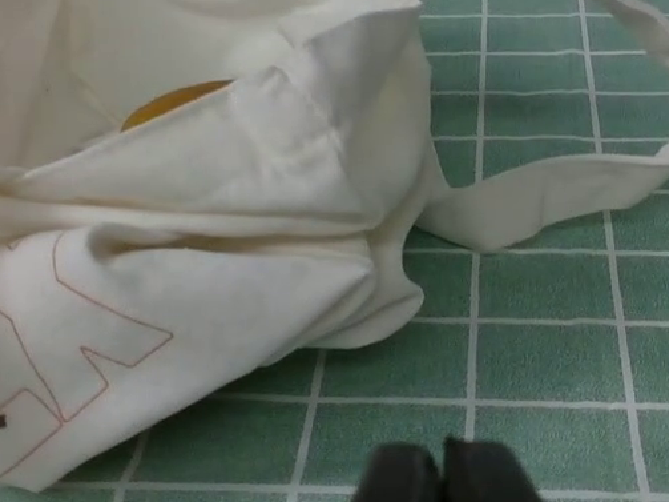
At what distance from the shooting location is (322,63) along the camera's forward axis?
0.304 metres

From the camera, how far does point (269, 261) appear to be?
294 mm

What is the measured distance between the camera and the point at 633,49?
0.494 metres

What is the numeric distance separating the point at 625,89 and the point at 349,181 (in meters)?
0.198

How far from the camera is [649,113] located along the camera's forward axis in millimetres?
454

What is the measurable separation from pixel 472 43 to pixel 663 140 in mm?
98

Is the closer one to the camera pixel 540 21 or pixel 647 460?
pixel 647 460

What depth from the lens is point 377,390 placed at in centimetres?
33.5

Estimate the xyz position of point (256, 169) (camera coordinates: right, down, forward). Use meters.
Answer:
(-0.020, -0.020, 0.303)

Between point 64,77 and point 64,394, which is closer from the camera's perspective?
point 64,394

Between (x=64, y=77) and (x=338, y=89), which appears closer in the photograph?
(x=338, y=89)

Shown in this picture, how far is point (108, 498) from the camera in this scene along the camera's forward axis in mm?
306

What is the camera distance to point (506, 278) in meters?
0.373

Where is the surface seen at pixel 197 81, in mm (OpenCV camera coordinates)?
(-50, -61, 437)

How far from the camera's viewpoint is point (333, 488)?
30.7 cm

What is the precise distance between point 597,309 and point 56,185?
163mm

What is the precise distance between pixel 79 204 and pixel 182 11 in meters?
0.149

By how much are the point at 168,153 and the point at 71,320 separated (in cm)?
4.8

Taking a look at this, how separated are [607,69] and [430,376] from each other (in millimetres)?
198

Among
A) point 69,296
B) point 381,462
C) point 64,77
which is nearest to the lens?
point 381,462

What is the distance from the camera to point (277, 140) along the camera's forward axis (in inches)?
11.94

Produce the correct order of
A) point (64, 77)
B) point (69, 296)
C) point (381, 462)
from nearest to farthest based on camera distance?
1. point (381, 462)
2. point (69, 296)
3. point (64, 77)

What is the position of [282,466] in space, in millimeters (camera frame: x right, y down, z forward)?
(-13, 56, 313)
